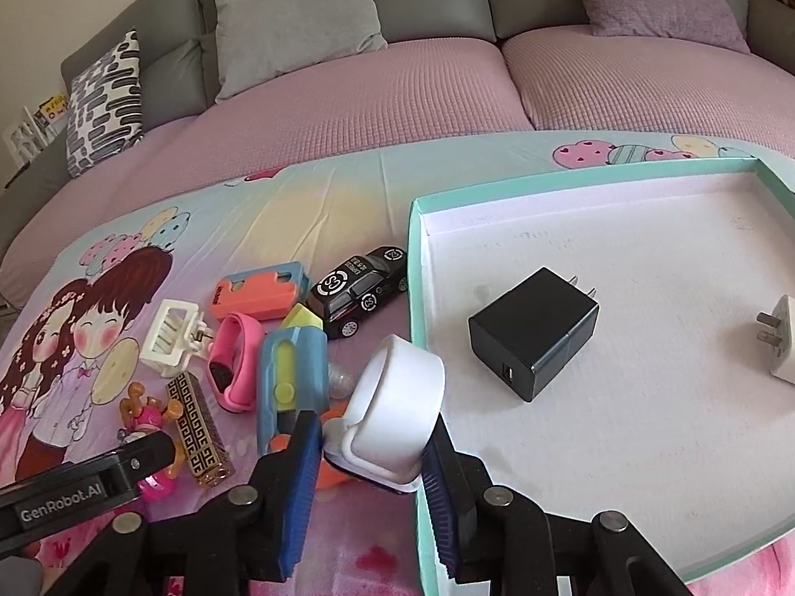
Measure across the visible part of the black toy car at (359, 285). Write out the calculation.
Real size: about 3.4 cm
Opposite edges: (341, 264), (378, 308)
Size in the image = sqrt((378 - 341)^2 + (308 - 264)^2) = 57 px
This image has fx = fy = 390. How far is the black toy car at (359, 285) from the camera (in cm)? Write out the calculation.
Distance = focal length * real size / size in the image = 390 * 3.4 / 57 = 23.3 cm
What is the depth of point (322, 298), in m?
0.220
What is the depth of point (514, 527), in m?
0.066
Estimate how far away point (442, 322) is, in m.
0.212
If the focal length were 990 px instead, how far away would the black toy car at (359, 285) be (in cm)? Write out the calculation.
Distance = focal length * real size / size in the image = 990 * 3.4 / 57 = 59.1 cm
